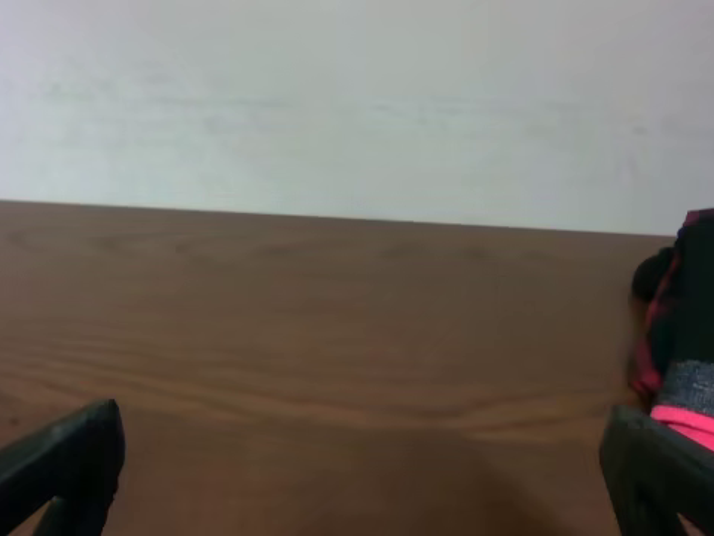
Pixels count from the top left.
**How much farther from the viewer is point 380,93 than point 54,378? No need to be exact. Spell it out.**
Nineteen centimetres

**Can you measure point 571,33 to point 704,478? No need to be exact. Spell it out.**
Fifty-five centimetres

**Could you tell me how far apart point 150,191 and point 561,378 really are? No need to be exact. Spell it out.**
Fifty-three centimetres

